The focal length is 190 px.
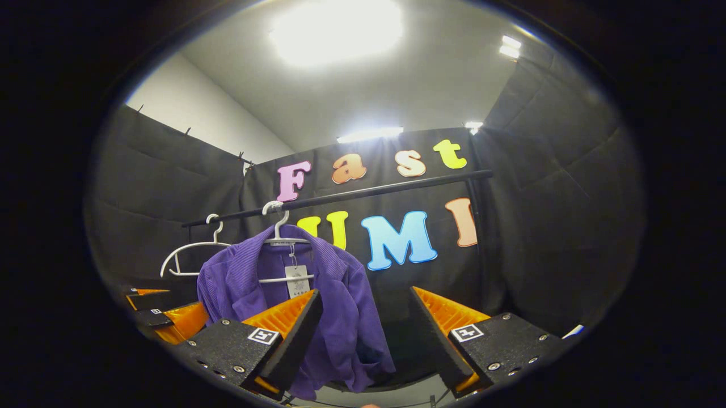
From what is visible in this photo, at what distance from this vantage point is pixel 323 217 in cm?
104.0

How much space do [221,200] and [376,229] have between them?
1.104 m

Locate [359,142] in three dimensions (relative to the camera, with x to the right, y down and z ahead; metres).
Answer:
(-0.037, -0.539, 1.249)

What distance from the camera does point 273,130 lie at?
94.70 inches

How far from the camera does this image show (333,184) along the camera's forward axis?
3.719 ft

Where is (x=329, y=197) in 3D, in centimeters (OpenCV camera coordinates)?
(-6.9, -2.4, 36.0)

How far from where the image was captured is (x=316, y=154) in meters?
1.268

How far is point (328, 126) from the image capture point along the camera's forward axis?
2.489m

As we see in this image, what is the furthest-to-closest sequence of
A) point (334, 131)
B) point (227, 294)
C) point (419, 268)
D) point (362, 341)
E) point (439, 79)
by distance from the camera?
point (334, 131) > point (439, 79) > point (419, 268) > point (362, 341) > point (227, 294)

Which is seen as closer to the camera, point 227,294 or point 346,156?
point 227,294

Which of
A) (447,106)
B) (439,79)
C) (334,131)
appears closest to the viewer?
(439,79)

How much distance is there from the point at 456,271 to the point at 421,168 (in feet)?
2.299

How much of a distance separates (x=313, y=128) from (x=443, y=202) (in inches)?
95.17

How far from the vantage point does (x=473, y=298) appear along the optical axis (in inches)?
28.05

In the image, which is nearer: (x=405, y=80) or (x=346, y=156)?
(x=346, y=156)

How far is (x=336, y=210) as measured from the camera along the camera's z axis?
1.042 m

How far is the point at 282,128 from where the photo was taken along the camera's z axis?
240.8 centimetres

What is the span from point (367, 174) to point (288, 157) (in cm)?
66.9

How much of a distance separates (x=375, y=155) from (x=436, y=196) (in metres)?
0.507

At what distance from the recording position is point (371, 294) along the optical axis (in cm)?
41.4

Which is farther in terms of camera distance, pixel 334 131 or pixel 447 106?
pixel 334 131

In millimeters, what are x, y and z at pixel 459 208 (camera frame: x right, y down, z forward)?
(508, 5, 882)

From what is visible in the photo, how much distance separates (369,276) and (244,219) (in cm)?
99.1
